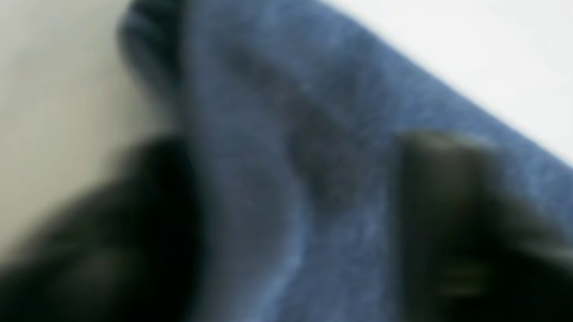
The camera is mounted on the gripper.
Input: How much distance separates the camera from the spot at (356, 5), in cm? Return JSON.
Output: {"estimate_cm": 15.2}
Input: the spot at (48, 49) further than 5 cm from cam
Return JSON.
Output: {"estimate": true}
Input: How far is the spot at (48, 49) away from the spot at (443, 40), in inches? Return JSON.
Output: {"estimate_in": 4.8}
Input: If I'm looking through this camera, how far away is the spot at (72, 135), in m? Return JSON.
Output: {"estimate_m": 0.119}
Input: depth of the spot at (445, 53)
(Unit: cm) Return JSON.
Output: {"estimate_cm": 16.1}
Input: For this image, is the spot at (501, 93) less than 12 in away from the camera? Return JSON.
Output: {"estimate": true}
